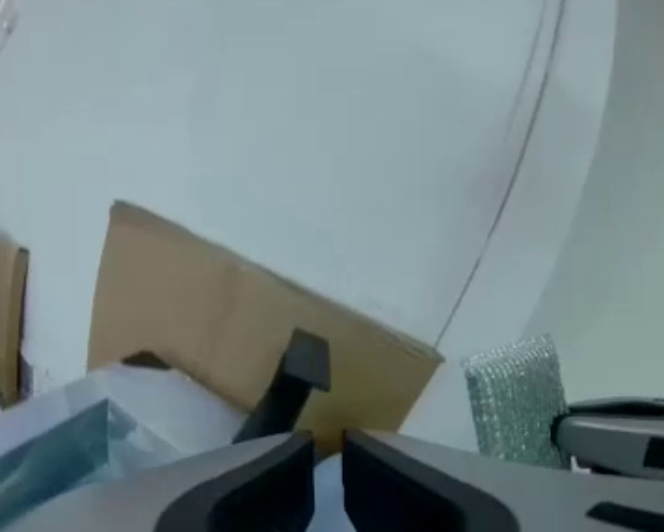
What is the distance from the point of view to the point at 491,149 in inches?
13.84

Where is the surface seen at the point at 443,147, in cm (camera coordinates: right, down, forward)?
(15.2, -16.3, 36.4)

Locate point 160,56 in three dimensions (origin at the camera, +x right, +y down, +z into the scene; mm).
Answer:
(-322, -416, 432)

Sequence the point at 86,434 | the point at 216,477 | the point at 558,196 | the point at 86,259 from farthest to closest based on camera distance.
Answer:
the point at 86,259 > the point at 558,196 > the point at 86,434 > the point at 216,477

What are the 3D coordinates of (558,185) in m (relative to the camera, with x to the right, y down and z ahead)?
(0.312, -0.118, 0.328)

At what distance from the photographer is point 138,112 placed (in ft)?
1.444

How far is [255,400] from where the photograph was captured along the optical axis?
0.380 m

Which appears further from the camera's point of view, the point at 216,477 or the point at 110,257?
the point at 110,257

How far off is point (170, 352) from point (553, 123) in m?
0.680

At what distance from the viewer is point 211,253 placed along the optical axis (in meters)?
0.397

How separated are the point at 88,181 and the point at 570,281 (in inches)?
34.31

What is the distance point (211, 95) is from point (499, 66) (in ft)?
1.475

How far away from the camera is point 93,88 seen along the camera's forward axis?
46.1cm

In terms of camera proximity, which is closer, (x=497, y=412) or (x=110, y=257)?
(x=497, y=412)

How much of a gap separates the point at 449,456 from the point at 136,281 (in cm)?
51.1

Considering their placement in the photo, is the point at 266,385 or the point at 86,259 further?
the point at 86,259

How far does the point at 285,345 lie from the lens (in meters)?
0.376

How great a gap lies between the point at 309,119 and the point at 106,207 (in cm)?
41.1

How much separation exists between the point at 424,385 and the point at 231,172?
0.420 metres

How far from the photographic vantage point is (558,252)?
329mm

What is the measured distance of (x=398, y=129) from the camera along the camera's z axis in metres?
0.373

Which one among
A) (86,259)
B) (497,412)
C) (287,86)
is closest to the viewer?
(497,412)

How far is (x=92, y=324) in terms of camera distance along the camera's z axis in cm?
44.7
